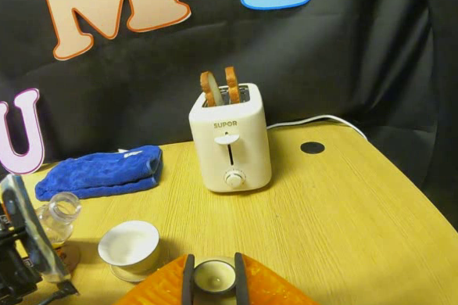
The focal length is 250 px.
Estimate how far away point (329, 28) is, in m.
0.497
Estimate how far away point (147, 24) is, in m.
0.541
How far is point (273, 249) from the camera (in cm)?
31.7
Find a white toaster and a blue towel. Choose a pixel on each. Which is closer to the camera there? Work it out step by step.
White toaster: pixel (230, 123), depth ≈ 38.7 cm
Blue towel: pixel (98, 174), depth ≈ 57.3 cm
Comparison: 38.7 < 57.3
Closer to the camera: white toaster
